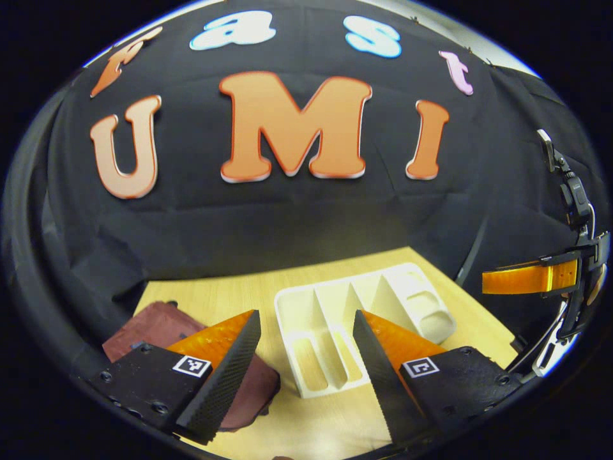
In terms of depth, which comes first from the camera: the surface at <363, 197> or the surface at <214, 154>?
The closer one is the surface at <214, 154>.
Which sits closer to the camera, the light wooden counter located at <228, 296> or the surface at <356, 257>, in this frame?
The light wooden counter located at <228, 296> is closer.
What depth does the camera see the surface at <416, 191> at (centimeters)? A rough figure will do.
Close to 56 centimeters.
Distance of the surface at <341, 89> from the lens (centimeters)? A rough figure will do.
Roughly 37 centimeters from the viewpoint.
